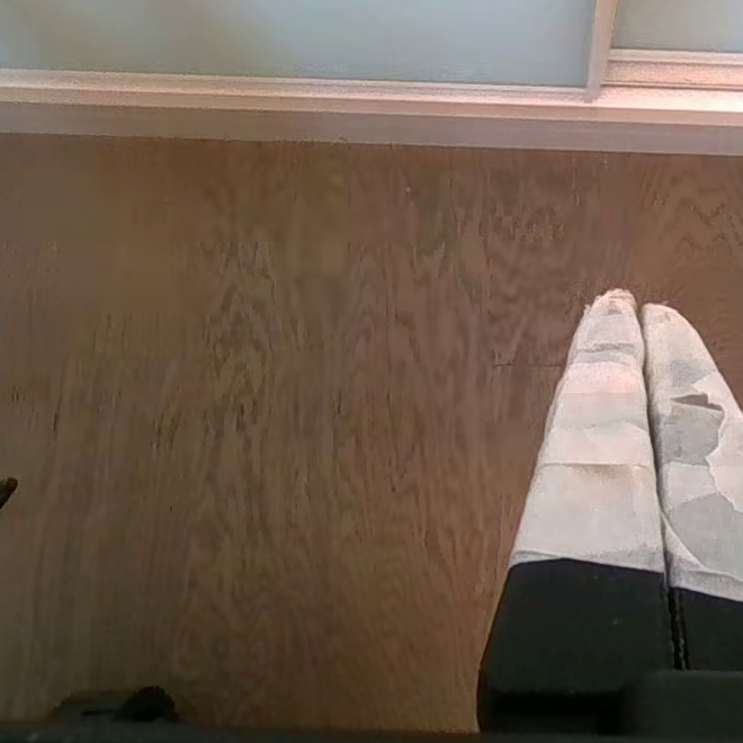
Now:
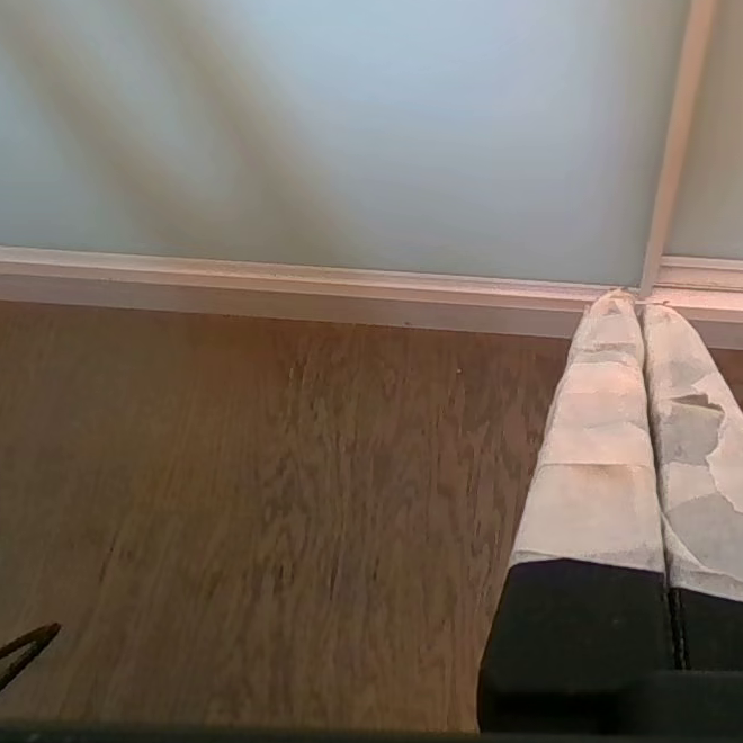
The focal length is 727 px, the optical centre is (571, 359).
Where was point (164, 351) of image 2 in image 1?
[77, 182]
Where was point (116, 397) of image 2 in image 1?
[32, 237]
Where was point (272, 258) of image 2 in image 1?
[179, 67]
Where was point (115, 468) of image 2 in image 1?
[47, 314]
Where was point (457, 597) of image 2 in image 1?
[425, 425]
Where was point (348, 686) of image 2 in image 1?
[324, 515]
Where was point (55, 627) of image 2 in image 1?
[12, 482]
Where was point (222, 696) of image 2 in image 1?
[199, 532]
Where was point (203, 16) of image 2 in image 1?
out of view
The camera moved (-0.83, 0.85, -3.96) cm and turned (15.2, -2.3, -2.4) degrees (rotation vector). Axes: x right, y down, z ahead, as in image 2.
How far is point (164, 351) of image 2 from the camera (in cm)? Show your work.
In image 1: (77, 182)
Lens distortion: too large to triangulate
Depth: about 79.8 cm
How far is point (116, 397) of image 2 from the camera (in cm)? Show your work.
In image 1: (32, 237)
Lens distortion: too large to triangulate
Depth: about 77.4 cm
